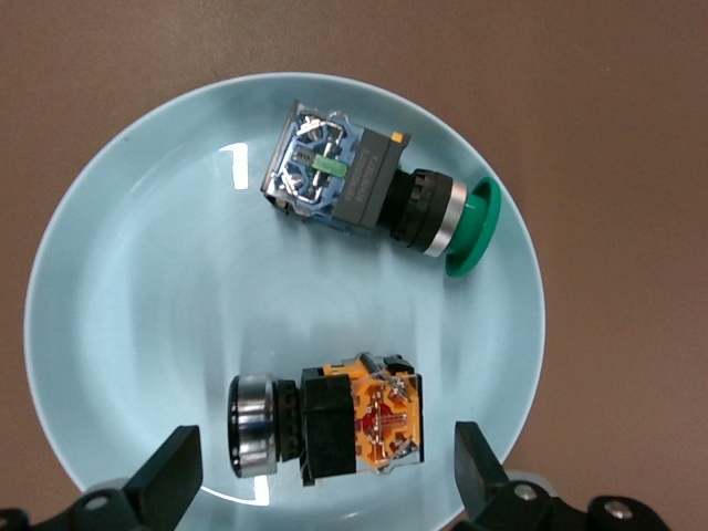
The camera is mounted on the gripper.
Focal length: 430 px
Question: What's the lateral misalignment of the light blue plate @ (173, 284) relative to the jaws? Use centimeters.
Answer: 6.0cm left.

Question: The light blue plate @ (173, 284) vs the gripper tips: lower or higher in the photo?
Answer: Higher.

